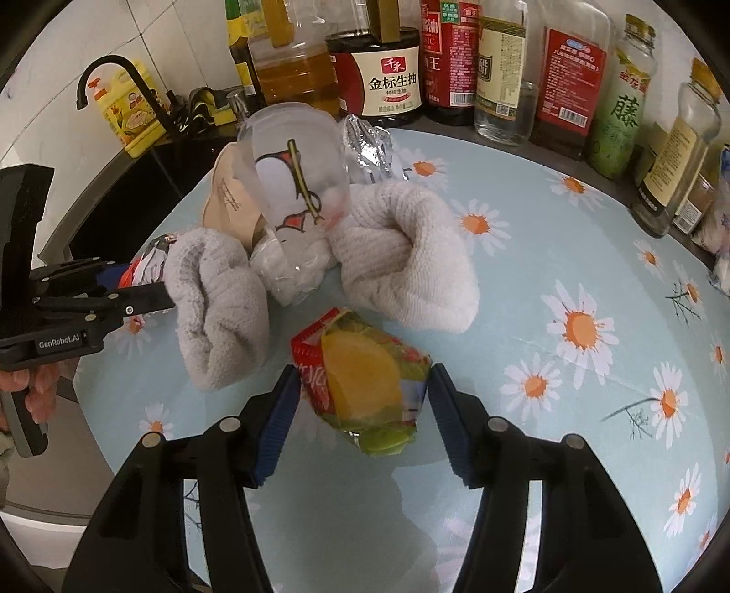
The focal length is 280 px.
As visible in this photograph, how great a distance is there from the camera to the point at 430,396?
111mm

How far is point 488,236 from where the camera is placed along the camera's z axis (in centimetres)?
17.7

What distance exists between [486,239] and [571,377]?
107mm

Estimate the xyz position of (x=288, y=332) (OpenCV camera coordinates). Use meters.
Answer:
(-0.044, 0.018, 0.164)

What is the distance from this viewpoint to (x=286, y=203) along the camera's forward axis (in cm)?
11.0

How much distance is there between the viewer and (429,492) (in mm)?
111

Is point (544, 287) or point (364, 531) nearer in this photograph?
point (364, 531)

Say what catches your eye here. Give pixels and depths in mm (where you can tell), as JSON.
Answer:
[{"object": "clear plastic cup", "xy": [297, 183]}, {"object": "yellow-green snack packet", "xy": [365, 392], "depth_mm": 102}]

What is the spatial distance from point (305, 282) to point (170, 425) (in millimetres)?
136

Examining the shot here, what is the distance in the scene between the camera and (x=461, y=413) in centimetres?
8.3

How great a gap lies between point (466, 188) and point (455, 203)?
0.075 ft

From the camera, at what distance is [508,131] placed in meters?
0.213

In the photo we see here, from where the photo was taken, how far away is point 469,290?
0.129m

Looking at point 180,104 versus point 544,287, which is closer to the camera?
point 544,287

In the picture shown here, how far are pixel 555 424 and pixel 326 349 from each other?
0.128 meters

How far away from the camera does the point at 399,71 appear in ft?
0.670

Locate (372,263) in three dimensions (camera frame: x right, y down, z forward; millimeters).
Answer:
(5, -19, 139)

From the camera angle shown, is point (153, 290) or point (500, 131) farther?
point (500, 131)
